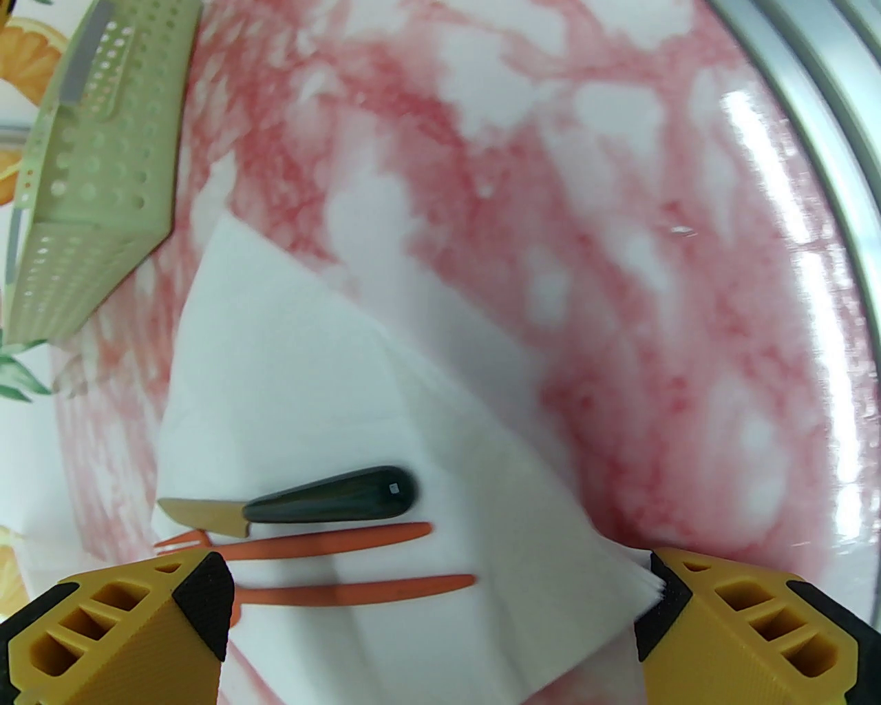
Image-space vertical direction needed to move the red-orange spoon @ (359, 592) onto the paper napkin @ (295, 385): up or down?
Up.
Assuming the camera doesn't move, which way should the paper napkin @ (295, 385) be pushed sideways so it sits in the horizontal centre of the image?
Right.
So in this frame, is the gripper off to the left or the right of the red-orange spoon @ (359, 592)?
Right.
